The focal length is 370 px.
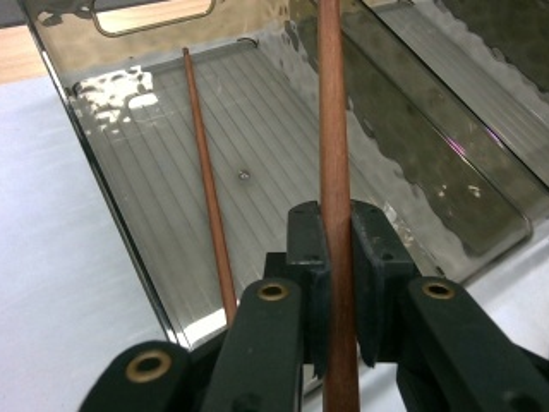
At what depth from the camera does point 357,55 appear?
0.216m

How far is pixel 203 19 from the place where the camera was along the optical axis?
296 mm

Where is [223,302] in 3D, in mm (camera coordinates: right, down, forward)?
(-27, 52, 202)

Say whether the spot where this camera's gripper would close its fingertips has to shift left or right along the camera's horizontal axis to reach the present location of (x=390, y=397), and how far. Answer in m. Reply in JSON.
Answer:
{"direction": "right", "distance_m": 0.042}

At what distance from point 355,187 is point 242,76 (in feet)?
0.429

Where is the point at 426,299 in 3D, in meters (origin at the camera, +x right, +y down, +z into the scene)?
(0.027, 0.017, 0.065)

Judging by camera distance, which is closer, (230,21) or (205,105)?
(205,105)

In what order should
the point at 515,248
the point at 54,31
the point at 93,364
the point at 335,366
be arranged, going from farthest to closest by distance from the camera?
the point at 54,31 > the point at 93,364 > the point at 515,248 > the point at 335,366

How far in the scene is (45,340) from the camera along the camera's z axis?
7.39 inches

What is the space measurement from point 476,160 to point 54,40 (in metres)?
0.285

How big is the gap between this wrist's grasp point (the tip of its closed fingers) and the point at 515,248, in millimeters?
96

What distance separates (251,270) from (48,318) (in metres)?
0.103

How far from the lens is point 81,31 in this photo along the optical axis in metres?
0.270

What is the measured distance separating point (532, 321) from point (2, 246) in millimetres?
306

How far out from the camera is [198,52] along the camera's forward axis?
0.310 meters

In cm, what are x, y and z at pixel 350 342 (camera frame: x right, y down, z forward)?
(1.8, 3.2, 8.6)

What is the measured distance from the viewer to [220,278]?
8.20 inches

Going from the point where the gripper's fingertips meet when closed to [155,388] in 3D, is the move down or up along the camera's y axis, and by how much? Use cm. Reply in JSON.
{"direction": "down", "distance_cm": 1.8}

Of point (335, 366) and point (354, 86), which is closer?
point (335, 366)

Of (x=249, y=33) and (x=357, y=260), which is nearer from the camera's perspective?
(x=357, y=260)

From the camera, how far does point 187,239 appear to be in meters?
0.223

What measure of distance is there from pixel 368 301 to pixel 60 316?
6.89 inches

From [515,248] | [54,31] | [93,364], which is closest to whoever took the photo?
[515,248]

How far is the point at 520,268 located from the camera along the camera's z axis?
23.1 centimetres

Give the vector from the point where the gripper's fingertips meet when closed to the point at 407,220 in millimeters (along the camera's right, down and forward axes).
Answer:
(66, 2, 118)

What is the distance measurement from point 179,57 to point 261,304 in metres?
0.284

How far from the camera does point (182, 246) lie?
0.724 ft
